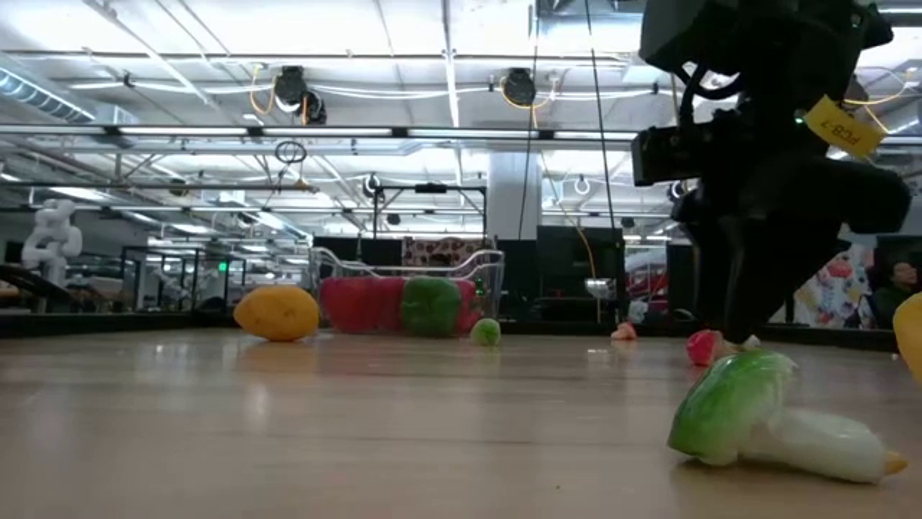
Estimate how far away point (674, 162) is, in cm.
29.0
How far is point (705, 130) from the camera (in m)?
0.269
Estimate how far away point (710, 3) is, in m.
0.247
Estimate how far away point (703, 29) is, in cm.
25.6
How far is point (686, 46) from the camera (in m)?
0.268
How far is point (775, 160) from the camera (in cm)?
22.2
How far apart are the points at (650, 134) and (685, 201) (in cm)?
10.0
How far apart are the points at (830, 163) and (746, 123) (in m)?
0.075
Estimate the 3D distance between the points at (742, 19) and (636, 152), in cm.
8.9
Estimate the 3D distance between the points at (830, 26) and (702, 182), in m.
0.108
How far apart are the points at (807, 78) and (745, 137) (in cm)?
4.6
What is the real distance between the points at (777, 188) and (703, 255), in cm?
13.2
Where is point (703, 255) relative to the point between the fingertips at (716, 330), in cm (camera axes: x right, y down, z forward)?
0.7, -5.0, 3.1
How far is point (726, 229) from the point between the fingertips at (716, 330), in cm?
7.7
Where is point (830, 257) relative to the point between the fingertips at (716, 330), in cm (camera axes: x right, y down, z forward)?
2.7, -4.8, -6.1
